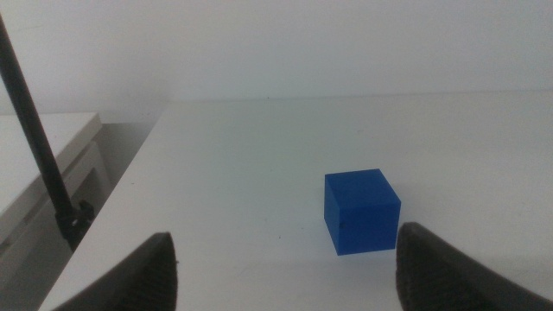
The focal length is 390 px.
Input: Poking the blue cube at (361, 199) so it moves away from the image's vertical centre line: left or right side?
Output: Left.
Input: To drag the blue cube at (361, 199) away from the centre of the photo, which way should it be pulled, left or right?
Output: Right.
